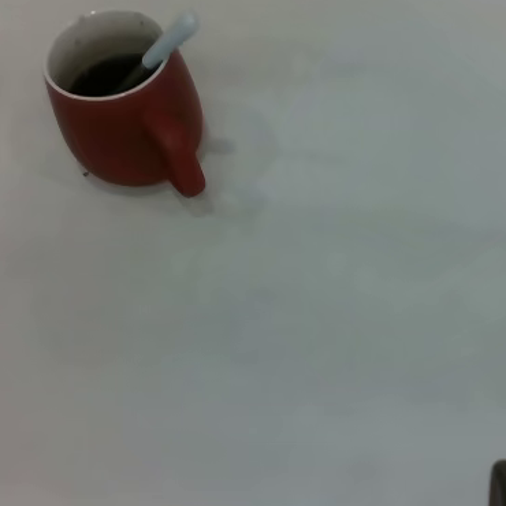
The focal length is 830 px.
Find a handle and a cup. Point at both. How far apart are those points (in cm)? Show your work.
Handle: pixel (167, 131), depth ≈ 54.0 cm
Cup: pixel (134, 138), depth ≈ 54.6 cm
Offset in the image plane ≈ 2.3 cm
Depth offset = 54.6 − 54.0 = 0.6 cm
Total distance = √(offset in the image plane² + depth offset²) = √(2.3² + 0.6²) = 2.4 cm
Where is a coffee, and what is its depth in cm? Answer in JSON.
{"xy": [107, 74], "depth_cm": 57.2}
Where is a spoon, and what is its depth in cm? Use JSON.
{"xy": [182, 29], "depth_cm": 53.3}
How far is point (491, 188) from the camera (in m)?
0.58
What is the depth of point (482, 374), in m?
0.52
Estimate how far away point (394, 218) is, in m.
0.57
